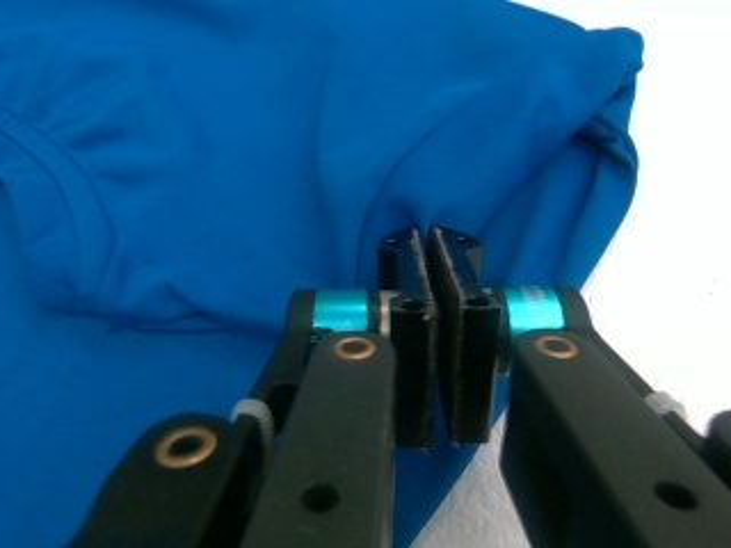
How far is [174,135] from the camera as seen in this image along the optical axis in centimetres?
15.6

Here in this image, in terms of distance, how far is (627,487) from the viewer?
0.164 feet

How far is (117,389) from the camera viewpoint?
0.13 meters

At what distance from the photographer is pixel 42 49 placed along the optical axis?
178 millimetres

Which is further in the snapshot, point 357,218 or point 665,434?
point 357,218

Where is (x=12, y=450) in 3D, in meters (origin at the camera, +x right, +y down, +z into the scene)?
(-0.086, 0.043, 0.121)

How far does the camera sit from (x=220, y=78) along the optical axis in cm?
16.6

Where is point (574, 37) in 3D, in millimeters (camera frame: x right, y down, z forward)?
(59, -66, 137)

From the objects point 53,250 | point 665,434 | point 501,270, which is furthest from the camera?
point 53,250

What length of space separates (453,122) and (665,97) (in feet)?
0.22

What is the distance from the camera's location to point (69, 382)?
0.13m

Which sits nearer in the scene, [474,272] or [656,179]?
[474,272]

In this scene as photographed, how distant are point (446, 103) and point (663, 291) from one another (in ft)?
0.24

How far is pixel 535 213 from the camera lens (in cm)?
11.6

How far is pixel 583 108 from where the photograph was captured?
4.79 inches

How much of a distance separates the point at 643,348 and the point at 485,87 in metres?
0.08

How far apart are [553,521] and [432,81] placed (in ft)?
0.39

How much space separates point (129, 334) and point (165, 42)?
0.352 feet

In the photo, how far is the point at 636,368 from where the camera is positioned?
108 millimetres

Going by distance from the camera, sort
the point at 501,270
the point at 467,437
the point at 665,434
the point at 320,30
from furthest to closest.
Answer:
the point at 320,30 > the point at 501,270 > the point at 467,437 > the point at 665,434

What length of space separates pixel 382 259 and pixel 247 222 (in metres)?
0.05

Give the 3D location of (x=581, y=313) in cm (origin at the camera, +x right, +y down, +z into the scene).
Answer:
(3.8, 0.7, 8.7)

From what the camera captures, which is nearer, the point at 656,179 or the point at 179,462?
the point at 179,462
